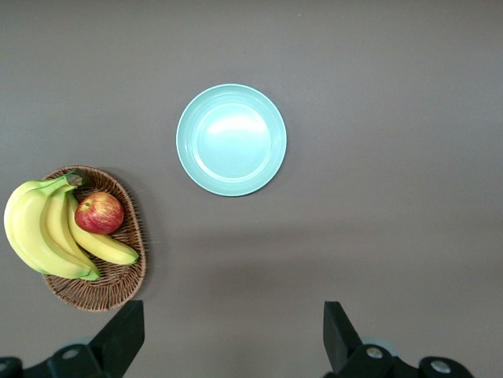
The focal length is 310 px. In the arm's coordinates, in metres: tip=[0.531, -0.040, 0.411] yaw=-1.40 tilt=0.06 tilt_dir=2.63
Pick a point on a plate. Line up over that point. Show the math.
Plate: pixel (231, 133)
Spot straight below the gripper: (256, 196)
Offset right in the picture ≈ -0.046 m
Offset up in the picture ≈ 0.117 m
Picture right, in the arm's axes = (cos(yaw), sin(yaw)) = (cos(-1.40), sin(-1.40)) = (0.170, -0.985)
Picture up, in the arm's axes = (-sin(yaw), cos(yaw)) = (0.985, 0.170)
Move = offset right · picture right + offset up · picture up = -0.046 · (0.170, -0.985) + 0.117 · (0.985, 0.170) = (0.107, 0.065) m
New position = tip + move = (0.531, -0.040) + (0.107, 0.065) = (0.638, 0.025) m
Distance to move = √(0.107² + 0.065²) = 0.125 m
Already lined up (within 0.02 m)? 0.125 ≥ 0.02, so no
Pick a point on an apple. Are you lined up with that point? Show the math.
Apple: pixel (100, 213)
Spot straight below the gripper: (256, 196)
Offset right in the picture ≈ -0.263 m
Offset up in the picture ≈ -0.014 m
Picture right, in the arm's axes = (cos(yaw), sin(yaw)) = (cos(-1.40), sin(-1.40)) = (0.170, -0.985)
Picture up, in the arm's axes = (-sin(yaw), cos(yaw)) = (0.985, 0.170)
Move = offset right · picture right + offset up · picture up = -0.263 · (0.170, -0.985) + (-0.014) · (0.985, 0.170) = (-0.059, 0.257) m
New position = tip + move = (0.531, -0.040) + (-0.059, 0.257) = (0.472, 0.217) m
Distance to move = √((-0.059)² + 0.257²) = 0.264 m
Lined up (within 0.02 m)? 0.264 ≥ 0.02, so no
